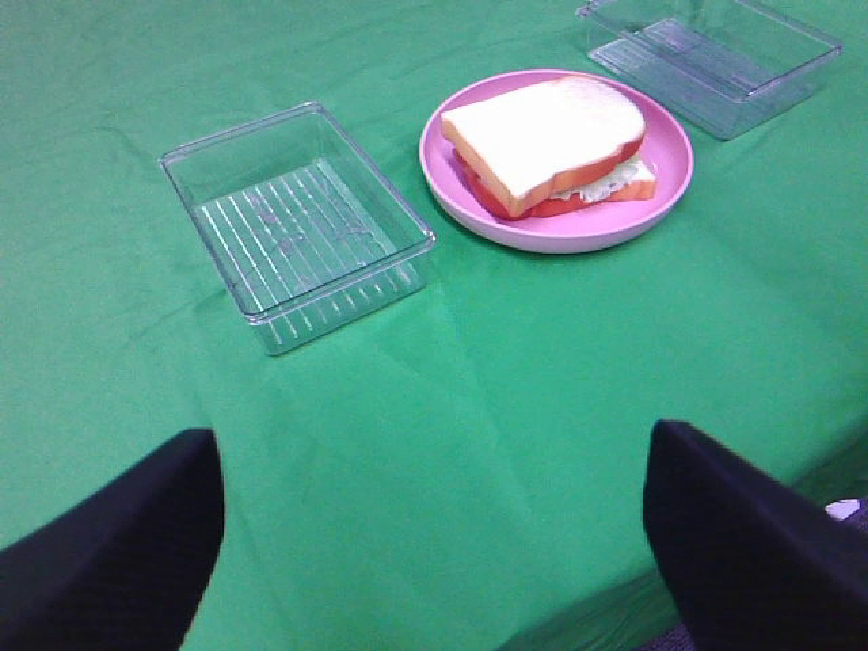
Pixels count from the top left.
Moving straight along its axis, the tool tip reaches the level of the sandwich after 402 mm.
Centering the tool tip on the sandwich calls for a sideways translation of 92 mm right.
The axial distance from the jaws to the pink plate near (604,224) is 386 mm.
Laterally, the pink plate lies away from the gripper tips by 135 mm right.
